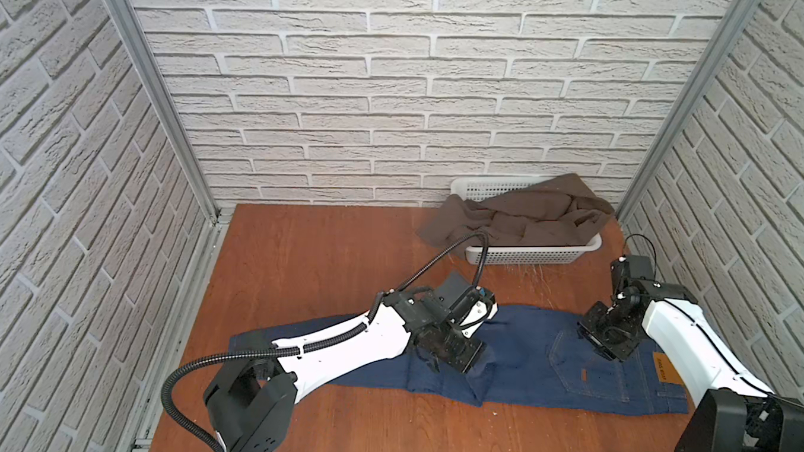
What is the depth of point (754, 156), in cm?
82.3
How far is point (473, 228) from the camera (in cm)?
109.6
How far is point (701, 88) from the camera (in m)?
0.954
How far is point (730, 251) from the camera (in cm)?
87.6
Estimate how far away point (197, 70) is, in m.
0.954
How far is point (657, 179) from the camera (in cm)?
114.6
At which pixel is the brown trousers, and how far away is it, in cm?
(561, 210), 115.0 cm
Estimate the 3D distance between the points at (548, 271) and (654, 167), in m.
0.389
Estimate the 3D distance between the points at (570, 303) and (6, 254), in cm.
109.1
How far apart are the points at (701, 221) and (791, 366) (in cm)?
35.2
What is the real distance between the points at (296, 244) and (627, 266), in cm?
80.4
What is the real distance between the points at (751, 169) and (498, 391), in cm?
65.6
